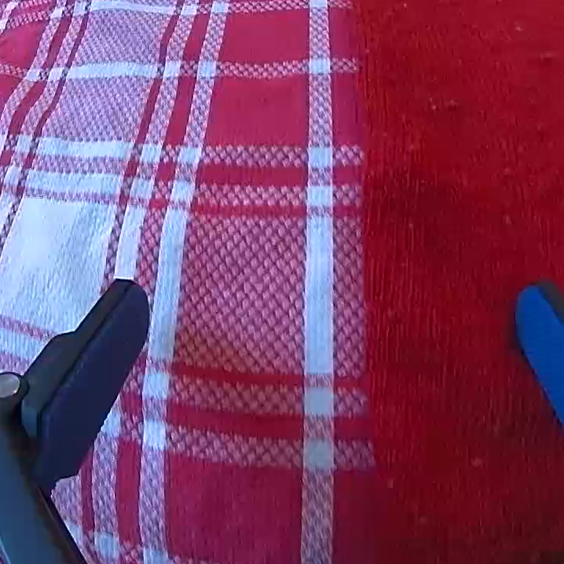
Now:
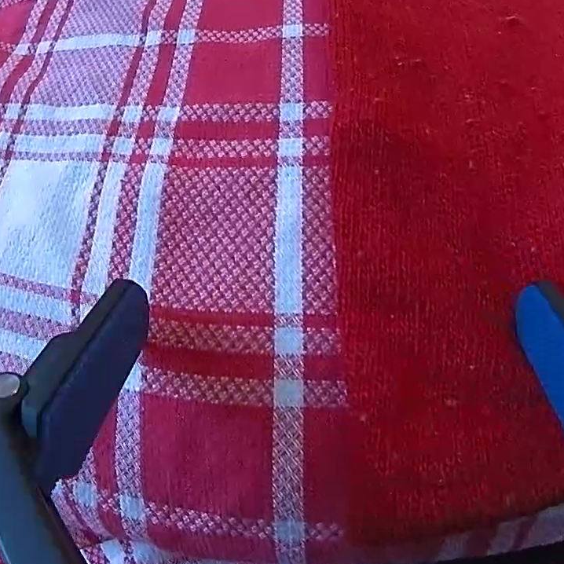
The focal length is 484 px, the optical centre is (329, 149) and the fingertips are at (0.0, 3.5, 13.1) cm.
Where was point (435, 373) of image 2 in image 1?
[462, 432]
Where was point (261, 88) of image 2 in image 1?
[288, 129]
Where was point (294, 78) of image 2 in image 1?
[323, 120]
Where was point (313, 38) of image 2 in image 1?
[341, 74]
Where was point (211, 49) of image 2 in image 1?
[234, 84]
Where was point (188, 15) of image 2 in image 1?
[208, 45]
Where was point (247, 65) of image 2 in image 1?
[271, 102]
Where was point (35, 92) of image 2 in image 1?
[48, 124]
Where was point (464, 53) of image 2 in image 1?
[497, 92]
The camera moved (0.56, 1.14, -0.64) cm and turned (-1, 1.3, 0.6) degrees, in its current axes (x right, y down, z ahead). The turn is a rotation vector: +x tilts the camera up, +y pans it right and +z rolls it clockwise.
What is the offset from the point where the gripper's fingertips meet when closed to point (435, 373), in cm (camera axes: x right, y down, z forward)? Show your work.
Match in image 1: (462, 432)
Lens distortion: too large to triangulate
Depth ~ 9.9 cm
Right of the camera ~ 2.4 cm
Down from the camera ~ 5.1 cm
From the fingertips = (right, down, depth) - fingertips = (2.4, 5.1, 9.9) - (0.0, 3.5, 13.1) = (2.4, 1.6, -3.2) cm
Between the fingers? maybe
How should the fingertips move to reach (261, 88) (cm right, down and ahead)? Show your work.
Match in image 1: (288, 129)
Lens distortion: small
Without the rotation = (288, 129) rotated by (1, -1.3, -0.6) degrees = (277, 121)
Shift in y = 121 - 88 = 33 px
Pixels from centre = 121 - 149 = -28 px
Depth = (focal length * move down - pixels from centre * move ahead) / shift = (484 * 1.14 - (-28) * (-0.64)) / 33 = (551.76 - 17.92) / 33 = 533.84 / 33 = 16.2 cm
Right of the camera = (x - centre x) * depth / focal length = (261 - 329) * 16.2 / 484 = -2.3 cm
Down from the camera = (y - centre y) * depth / focal length = (88 - 149) * 16.2 / 484 = -2.0 cm
From the fingertips = (right, down, depth) - fingertips = (-2.3, -2.0, 16.2) - (0.0, 3.5, 13.1) = (-2.3, -5.5, 3.1) cm
Between the fingers? no
